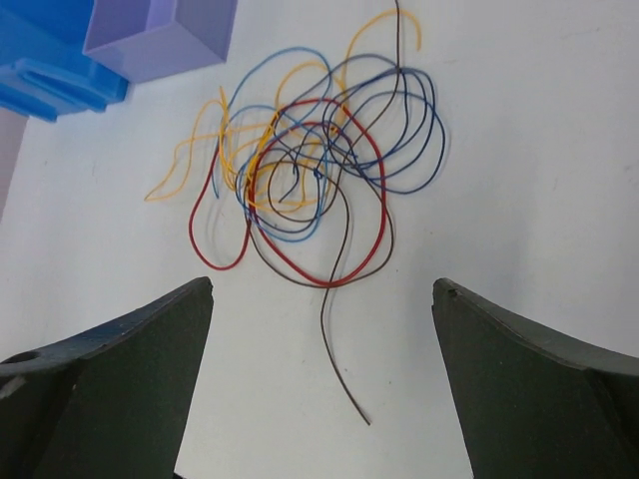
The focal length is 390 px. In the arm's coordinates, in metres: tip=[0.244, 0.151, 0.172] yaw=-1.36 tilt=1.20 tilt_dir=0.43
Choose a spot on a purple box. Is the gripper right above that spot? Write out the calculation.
Purple box: at (147, 40)
Where the gripper would land: (432, 312)
Offset right in the picture: about -0.264 m
Offset up in the picture: about 0.297 m
Picture right, in the arm's axes = (cos(yaw), sin(yaw)) = (cos(-1.36), sin(-1.36)) = (0.209, -0.978)
Picture up, in the arm's axes = (-sin(yaw), cos(yaw)) = (0.978, 0.209)
Move = offset right * picture right + offset up * picture up = -0.264 * (0.209, -0.978) + 0.297 * (0.978, 0.209) = (0.235, 0.320) m
Target = tip + move = (0.244, 0.151) + (0.235, 0.320) = (0.479, 0.471) m
Length of the move = sqrt(0.235^2 + 0.320^2) = 0.397 m
Lined up (within 0.02 m)? 0.397 >= 0.02, so no
